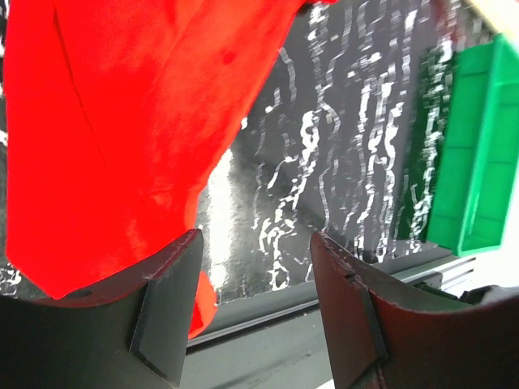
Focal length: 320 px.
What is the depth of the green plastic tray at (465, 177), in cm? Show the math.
Actual size ≈ 35.9 cm
Edges: (462, 255), (500, 35)
Size in the image = √((500 - 462)² + (255 - 35)²) = 223 px
Depth = focal length · actual size / size in the image = 320 · 35.9 / 223 = 51.5 cm
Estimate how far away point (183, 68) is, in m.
0.24
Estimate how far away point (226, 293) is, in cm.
31.6
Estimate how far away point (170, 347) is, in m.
0.10
